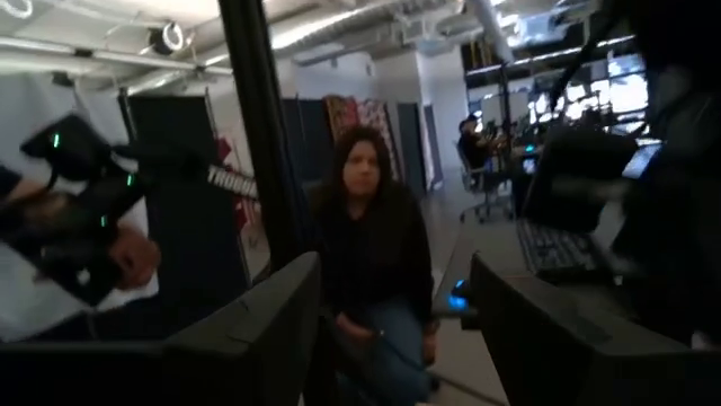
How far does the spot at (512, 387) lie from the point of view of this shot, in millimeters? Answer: 83mm.
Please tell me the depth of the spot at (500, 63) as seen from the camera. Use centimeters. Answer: 467.9cm.
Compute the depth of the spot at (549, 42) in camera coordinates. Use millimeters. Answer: 4535mm.
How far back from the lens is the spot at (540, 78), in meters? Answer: 4.609m.
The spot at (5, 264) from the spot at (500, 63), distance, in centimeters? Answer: 499.1cm.
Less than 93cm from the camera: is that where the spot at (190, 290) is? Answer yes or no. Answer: No.
